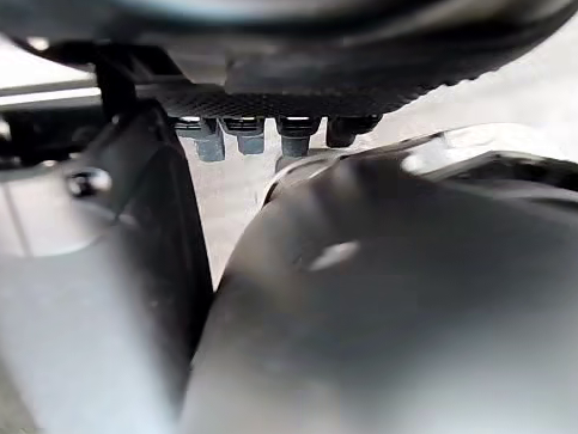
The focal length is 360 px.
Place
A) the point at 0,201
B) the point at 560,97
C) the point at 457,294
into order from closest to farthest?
the point at 0,201, the point at 457,294, the point at 560,97

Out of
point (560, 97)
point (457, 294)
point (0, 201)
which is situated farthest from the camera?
point (560, 97)

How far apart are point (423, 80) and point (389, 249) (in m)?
0.033

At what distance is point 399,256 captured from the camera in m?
0.073

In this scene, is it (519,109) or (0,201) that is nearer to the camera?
(0,201)

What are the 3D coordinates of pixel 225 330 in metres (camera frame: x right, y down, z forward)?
(-0.012, 0.021, 0.067)

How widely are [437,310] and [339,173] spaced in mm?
52

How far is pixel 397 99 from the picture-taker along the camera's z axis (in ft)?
0.258

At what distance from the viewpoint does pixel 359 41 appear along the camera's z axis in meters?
0.051

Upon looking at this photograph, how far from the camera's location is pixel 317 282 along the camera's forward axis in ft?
0.230

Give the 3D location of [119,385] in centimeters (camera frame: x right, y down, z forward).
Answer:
(-2.7, 2.7, 5.6)

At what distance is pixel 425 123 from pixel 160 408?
0.664m

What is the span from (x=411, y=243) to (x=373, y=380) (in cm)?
3.3

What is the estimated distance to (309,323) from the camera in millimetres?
60

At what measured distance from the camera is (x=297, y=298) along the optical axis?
0.216ft

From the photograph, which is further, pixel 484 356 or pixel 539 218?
pixel 539 218

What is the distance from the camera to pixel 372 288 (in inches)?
2.67

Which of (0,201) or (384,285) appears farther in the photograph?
(384,285)

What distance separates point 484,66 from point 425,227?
3.2 cm

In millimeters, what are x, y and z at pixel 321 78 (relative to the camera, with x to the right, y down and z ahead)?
(5, -23, 60)

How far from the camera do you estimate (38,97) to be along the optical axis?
0.165ft

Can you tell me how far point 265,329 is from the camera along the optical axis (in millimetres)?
62
